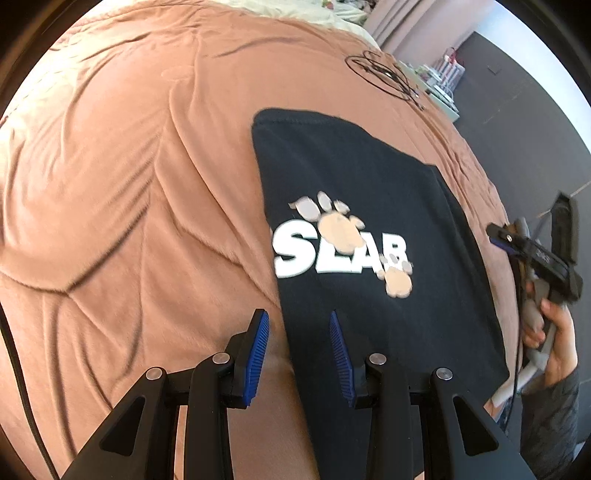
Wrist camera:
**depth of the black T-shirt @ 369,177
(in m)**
0.205m

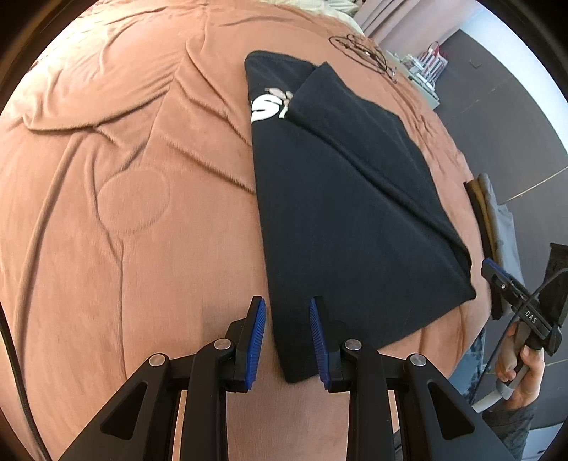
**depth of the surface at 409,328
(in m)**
0.170m

